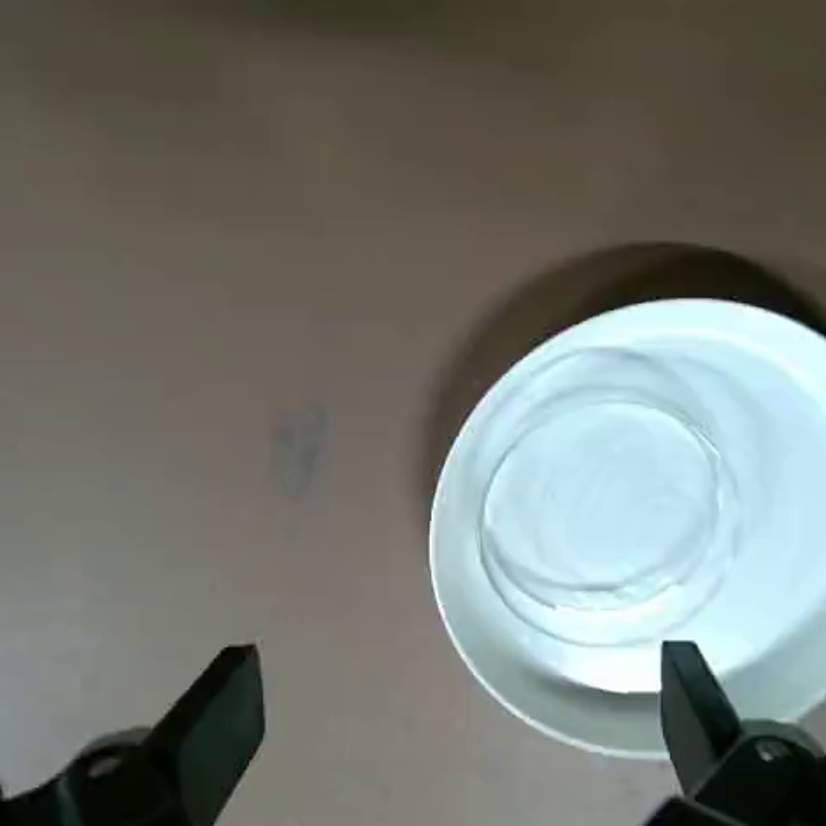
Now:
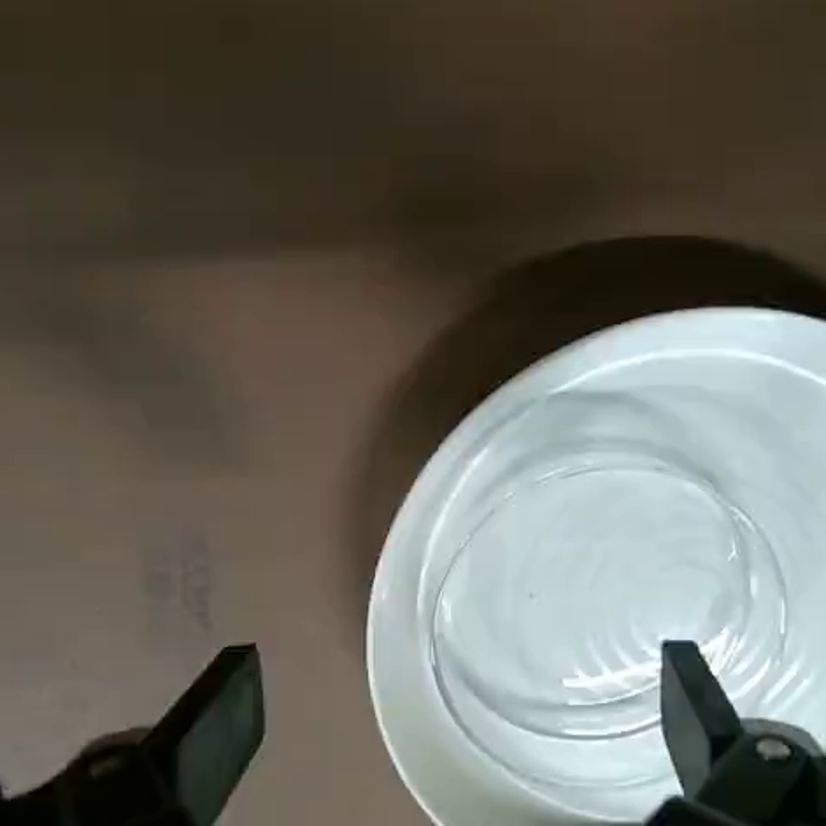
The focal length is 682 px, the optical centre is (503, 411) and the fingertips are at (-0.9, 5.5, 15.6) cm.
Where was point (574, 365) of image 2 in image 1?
[609, 328]
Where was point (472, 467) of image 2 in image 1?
[526, 392]
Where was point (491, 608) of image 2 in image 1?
[522, 502]
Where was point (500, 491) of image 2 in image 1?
[543, 413]
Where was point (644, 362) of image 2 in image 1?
[659, 333]
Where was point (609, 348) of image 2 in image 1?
[636, 318]
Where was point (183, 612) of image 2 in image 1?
[299, 465]
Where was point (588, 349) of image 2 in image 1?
[620, 318]
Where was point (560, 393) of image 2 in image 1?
[596, 347]
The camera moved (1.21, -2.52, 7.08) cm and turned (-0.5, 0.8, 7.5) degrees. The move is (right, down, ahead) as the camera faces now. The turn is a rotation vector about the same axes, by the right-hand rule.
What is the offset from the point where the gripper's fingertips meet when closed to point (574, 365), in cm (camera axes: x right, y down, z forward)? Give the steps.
Same point in image 1: (609, 328)
Lens distortion: small
Without the rotation = (609, 328) rotated by (0.5, -0.8, -7.5) degrees = (587, 310)
Shift in y = 310 - 365 = -55 px
Pixels from centre = 310 - 411 = -101 px
Depth = (focal length × move down - pixels from centre × move ahead) / shift = (682 × (-2.52) - (-101) × 7.08) / (-55) = (-1718.64 - (-715.08)) / (-55) = -1003.56 / (-55) = 18.2 cm
Right of the camera = (x - centre x) × depth / focal length = (574 - 503) × 18.2 / 682 = 1.9 cm
Down from the camera = (y - centre y) × depth / focal length = (365 - 411) × 18.2 / 682 = -1.2 cm
From the fingertips = (right, down, depth) - fingertips = (1.9, -1.2, 18.2) - (-0.9, 5.5, 15.6) = (2.8, -6.7, 2.6) cm
If I closed now, would that point be between the fingertips? no
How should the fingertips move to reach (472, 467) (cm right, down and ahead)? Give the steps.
Same point in image 1: (526, 392)
Lens distortion: small
Without the rotation = (526, 392) rotated by (0.5, -0.8, -7.5) degrees = (513, 384)
Shift in y = 384 - 467 = -83 px
Pixels from centre = 384 - 411 = -27 px
Depth = (focal length × move down - pixels from centre × move ahead) / shift = (682 × (-2.52) - (-27) × 7.08) / (-83) = (-1718.64 - (-191.16)) / (-83) = -1527.48 / (-83) = 18.4 cm
Right of the camera = (x - centre x) × depth / focal length = (472 - 503) × 18.4 / 682 = -0.8 cm
Down from the camera = (y - centre y) × depth / focal length = (467 - 411) × 18.4 / 682 = 1.5 cm
From the fingertips = (right, down, depth) - fingertips = (-0.8, 1.5, 18.4) - (-0.9, 5.5, 15.6) = (0.1, -4.0, 2.8) cm
If I closed now, would that point be between the fingertips? no
